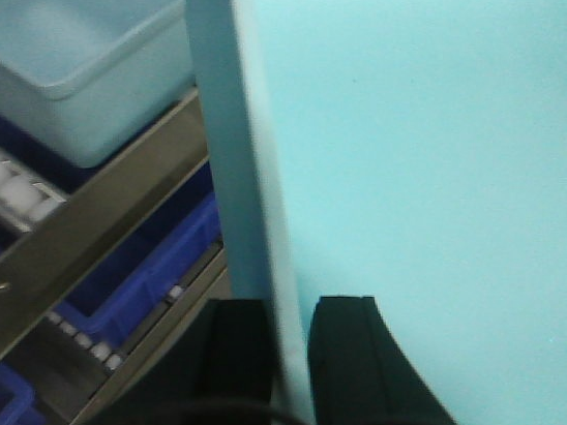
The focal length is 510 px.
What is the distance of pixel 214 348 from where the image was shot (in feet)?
0.302

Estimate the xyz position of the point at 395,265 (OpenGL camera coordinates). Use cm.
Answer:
(3.9, -1.8, -18.1)

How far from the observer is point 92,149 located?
1.312 ft

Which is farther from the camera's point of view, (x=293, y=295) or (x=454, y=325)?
(x=454, y=325)

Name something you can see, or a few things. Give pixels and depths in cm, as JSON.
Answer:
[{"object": "roller track", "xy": [3, 183], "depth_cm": 45.5}, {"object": "pale turquoise bin", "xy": [440, 168], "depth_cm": 19.8}]

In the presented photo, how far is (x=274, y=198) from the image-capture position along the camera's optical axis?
10.6 cm

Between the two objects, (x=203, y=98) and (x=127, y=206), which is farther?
(x=127, y=206)

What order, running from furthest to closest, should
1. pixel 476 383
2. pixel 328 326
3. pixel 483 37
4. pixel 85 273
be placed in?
pixel 85 273, pixel 483 37, pixel 476 383, pixel 328 326

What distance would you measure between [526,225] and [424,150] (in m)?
0.051

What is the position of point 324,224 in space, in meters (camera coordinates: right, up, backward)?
(0.014, -0.004, -0.181)

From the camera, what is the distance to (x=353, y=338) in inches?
3.54

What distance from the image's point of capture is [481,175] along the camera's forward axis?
0.204 m

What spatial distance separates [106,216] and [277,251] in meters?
0.338

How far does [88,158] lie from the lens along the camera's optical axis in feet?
1.333

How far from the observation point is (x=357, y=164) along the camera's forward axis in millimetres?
189

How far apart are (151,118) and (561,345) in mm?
348

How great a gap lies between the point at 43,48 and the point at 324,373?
466mm

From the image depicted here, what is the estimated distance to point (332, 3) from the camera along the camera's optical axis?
217mm
